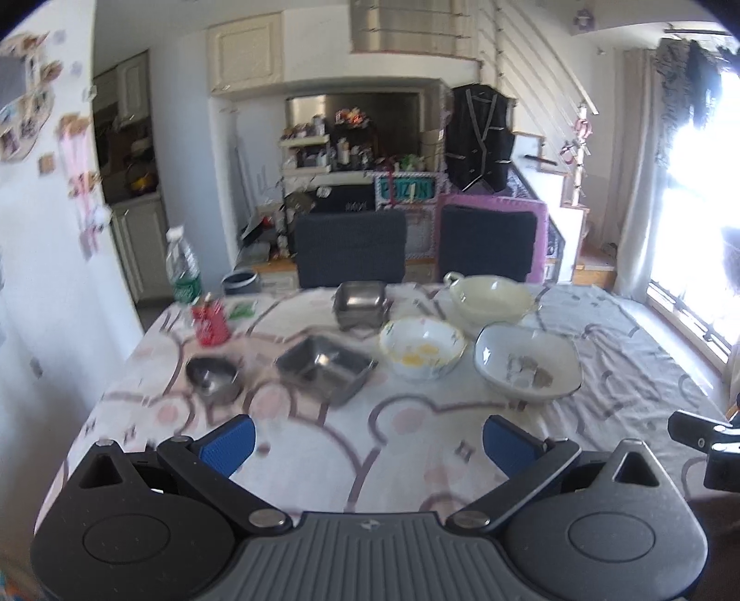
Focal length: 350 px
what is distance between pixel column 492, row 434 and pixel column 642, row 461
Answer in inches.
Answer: ~2.6 inches
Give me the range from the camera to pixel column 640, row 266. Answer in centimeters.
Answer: ~223.3 centimeters
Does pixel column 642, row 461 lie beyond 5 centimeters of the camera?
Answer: Yes
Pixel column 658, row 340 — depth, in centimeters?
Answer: ~187.7 centimeters
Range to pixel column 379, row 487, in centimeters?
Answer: ~39.4 centimeters
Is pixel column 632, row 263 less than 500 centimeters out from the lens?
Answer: Yes
